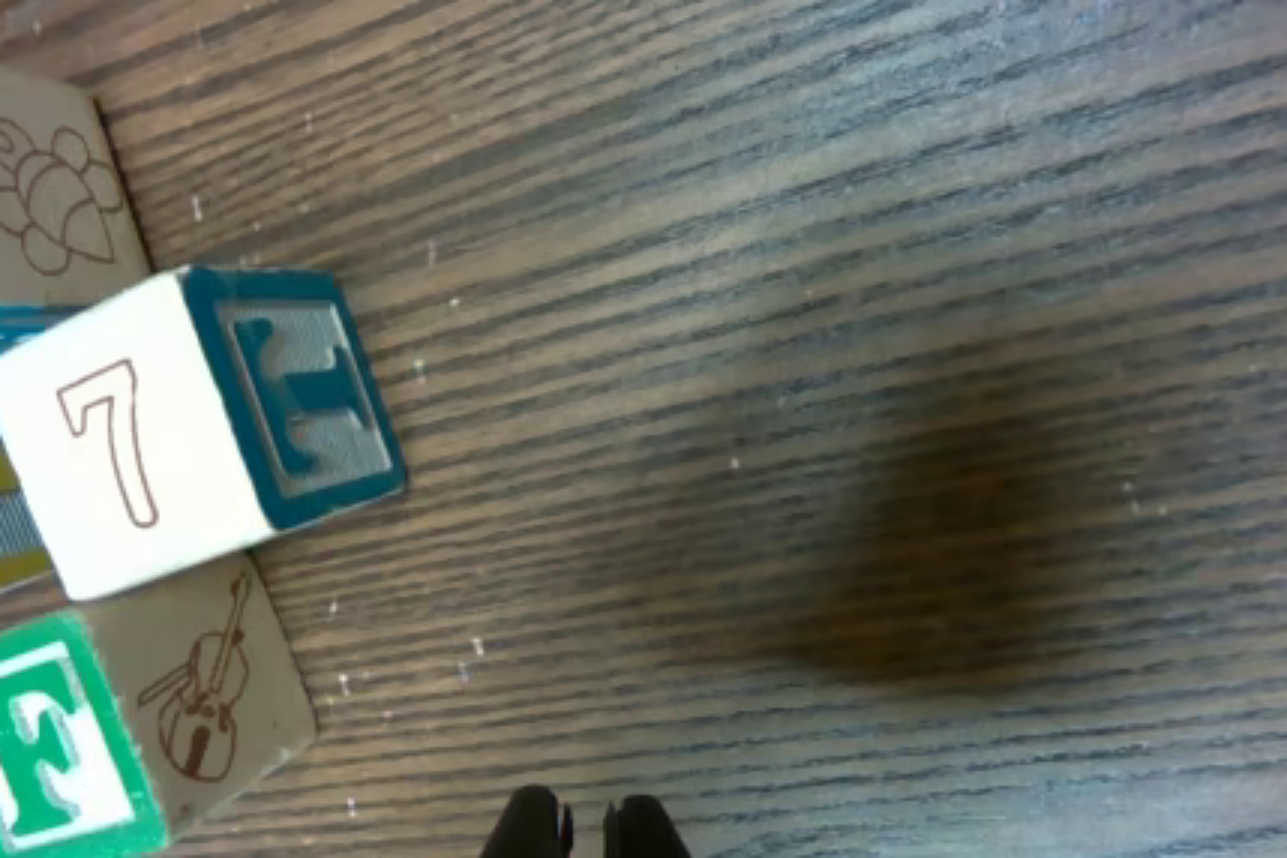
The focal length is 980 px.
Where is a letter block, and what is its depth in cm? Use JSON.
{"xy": [124, 706], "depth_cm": 11.1}
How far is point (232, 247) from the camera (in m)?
0.130
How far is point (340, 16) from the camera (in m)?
0.120
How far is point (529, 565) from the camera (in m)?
0.126
